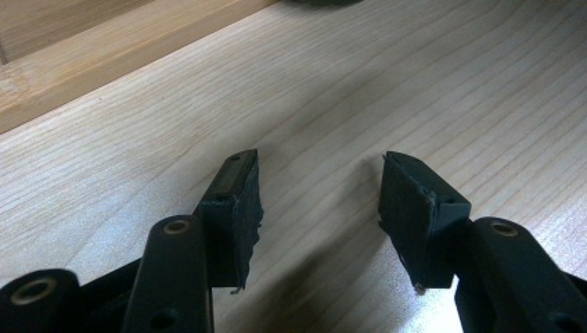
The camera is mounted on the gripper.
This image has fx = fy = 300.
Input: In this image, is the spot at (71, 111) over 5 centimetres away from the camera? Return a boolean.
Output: True
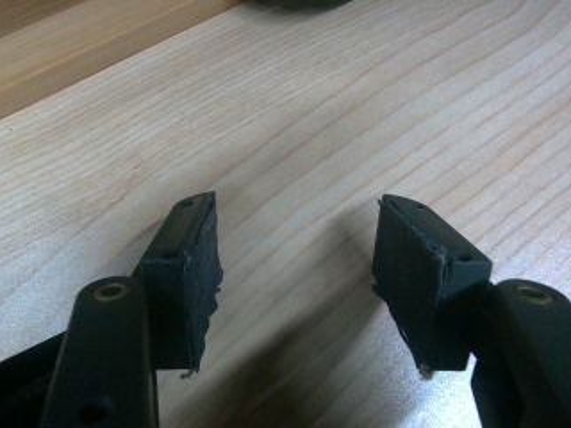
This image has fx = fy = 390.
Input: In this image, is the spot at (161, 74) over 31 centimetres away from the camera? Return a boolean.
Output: False
